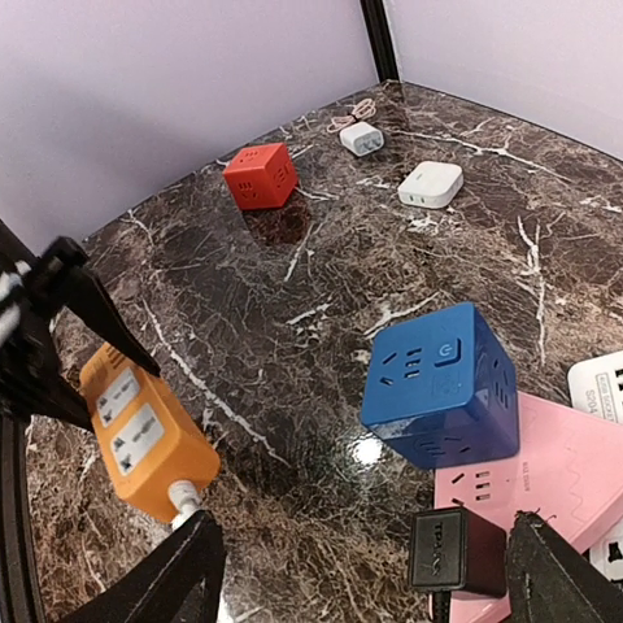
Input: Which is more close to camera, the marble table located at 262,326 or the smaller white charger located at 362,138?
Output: The marble table
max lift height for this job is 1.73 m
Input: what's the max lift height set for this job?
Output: 1.73 m
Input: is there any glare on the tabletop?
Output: yeah, there's a bright reflection on the dark shiny surface near the middle.
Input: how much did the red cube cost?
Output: can't tell from the photo
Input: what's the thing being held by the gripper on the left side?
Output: an orange power strip
